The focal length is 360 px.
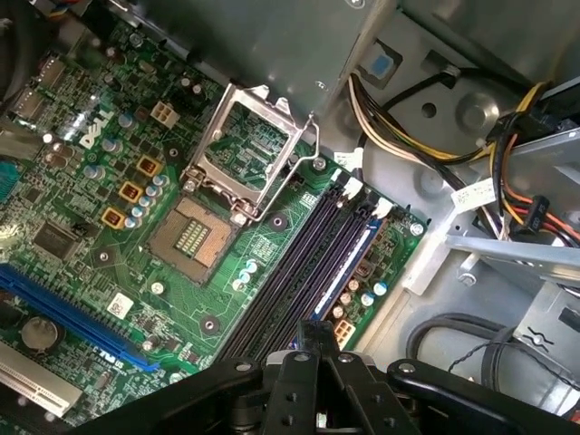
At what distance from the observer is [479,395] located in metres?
0.09

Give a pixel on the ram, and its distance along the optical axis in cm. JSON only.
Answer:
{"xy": [350, 261], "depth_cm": 19.2}

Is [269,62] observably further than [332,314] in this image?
No

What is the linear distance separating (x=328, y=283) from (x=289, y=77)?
4.54 inches

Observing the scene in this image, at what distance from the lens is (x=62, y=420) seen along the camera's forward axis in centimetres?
21.1

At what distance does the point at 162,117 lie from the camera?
20.3cm

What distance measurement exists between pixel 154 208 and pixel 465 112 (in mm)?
206

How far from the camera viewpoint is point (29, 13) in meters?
0.14

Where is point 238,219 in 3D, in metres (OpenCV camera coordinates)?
(-0.031, -0.001, 0.214)

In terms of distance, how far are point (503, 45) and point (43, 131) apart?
0.27 meters

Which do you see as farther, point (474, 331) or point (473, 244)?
point (474, 331)

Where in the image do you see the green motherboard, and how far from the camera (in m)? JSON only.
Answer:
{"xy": [109, 136], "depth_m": 0.211}

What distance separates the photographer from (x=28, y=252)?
0.21m

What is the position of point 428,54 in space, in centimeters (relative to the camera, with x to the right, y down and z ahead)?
(8.9, -10.8, 22.9)

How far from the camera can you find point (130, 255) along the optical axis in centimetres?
21.3

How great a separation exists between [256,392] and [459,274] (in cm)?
15.3

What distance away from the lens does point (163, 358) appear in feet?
0.70

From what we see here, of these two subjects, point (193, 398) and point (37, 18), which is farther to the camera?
point (37, 18)

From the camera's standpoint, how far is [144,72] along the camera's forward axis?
0.691 ft

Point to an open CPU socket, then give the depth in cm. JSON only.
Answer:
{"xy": [196, 237], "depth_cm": 21.4}
